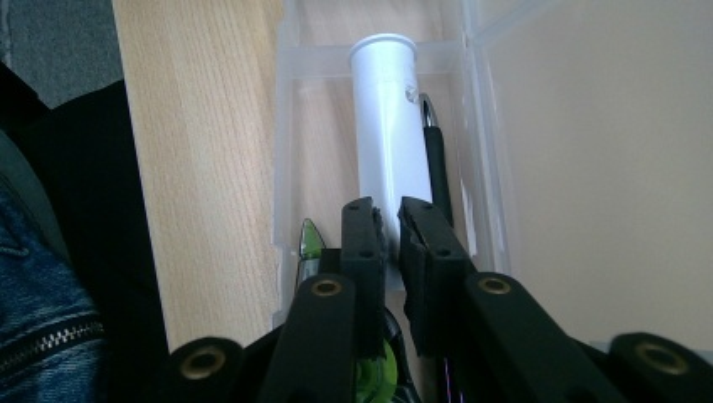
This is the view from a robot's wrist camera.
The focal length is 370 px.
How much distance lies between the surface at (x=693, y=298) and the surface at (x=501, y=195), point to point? 7.6 centimetres
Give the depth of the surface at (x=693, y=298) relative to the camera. 13.2 centimetres
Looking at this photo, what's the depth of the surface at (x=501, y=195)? 14.2 centimetres
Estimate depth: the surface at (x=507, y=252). 13.7 centimetres
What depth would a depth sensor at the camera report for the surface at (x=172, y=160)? 14.8 centimetres
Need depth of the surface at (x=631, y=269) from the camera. 13.5 centimetres
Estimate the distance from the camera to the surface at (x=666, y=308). 13.1 centimetres
